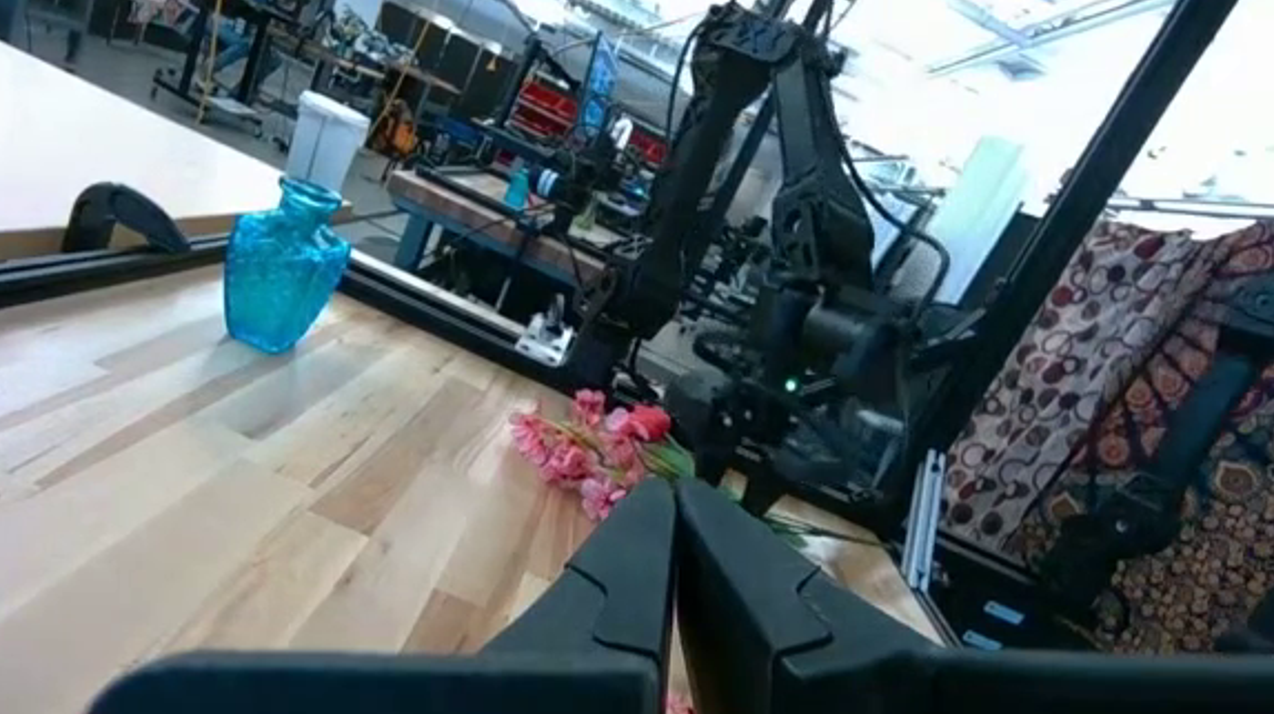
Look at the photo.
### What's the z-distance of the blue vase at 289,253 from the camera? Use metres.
Around 0.525m

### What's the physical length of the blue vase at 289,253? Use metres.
Around 0.129m

